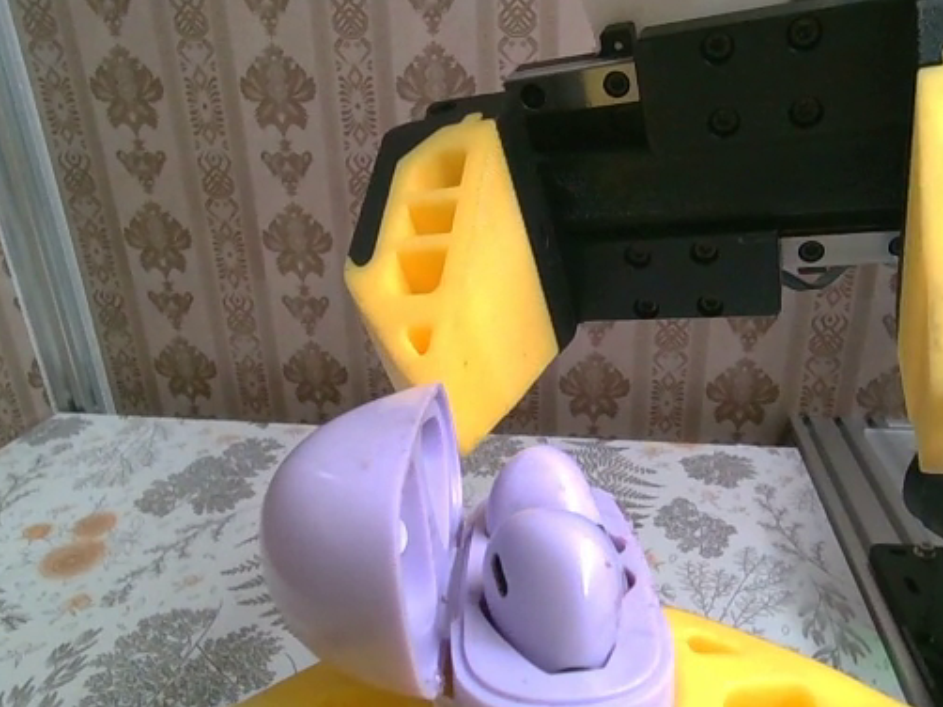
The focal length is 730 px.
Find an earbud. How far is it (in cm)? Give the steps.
Pixel: (553, 568)
Edge pixels: (555, 510), (555, 672)
Size in the image = 672 - 510 = 162 px
Real size ~ 1.4 cm
Depth = focal length * real size / size in the image = 730 * 1.4 / 162 = 6.3 cm
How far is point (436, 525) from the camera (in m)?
0.07
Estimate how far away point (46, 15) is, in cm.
63.0
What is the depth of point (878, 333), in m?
0.66
